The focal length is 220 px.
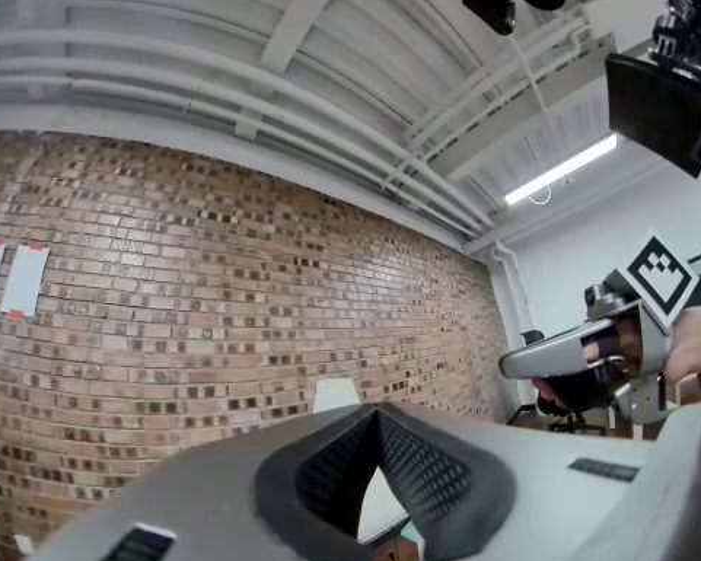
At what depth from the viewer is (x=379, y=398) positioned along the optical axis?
45.78 inches

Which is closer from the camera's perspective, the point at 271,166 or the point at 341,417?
the point at 341,417

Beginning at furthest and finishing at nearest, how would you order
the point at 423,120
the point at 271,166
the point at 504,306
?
the point at 504,306, the point at 423,120, the point at 271,166

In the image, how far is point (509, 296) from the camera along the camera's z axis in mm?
2597

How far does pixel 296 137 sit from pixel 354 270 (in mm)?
921

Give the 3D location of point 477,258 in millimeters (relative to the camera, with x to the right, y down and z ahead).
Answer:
(1702, -312, 2696)

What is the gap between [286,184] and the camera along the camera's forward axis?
1.365m

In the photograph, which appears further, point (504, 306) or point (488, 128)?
point (504, 306)

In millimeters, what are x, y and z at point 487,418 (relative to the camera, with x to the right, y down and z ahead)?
(1322, 1337, 1666)

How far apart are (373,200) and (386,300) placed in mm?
904

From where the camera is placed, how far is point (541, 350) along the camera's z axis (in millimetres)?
145

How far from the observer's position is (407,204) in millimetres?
2099

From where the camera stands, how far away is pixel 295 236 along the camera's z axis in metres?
1.266

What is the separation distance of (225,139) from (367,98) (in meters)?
1.026

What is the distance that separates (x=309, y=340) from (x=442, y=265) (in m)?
1.587

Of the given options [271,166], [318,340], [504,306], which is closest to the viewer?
[318,340]

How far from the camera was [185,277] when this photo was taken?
856mm

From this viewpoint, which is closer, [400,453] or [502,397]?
[400,453]

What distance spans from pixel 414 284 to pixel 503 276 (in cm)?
189.6

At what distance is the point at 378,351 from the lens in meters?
1.286

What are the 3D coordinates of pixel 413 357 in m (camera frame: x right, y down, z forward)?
(0.433, 0.535, 1.426)

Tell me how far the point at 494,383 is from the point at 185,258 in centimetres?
280.8

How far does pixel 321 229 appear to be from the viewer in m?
1.397
